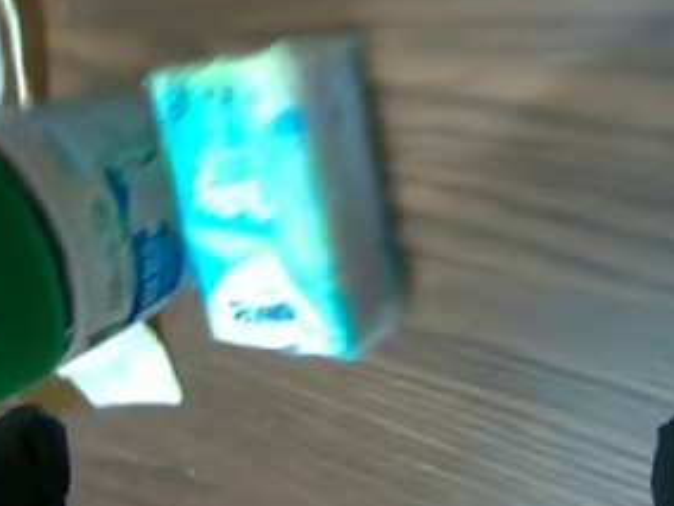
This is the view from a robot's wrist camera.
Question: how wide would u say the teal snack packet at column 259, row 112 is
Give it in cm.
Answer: 5.0

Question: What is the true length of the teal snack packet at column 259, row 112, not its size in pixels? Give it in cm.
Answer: 7.2

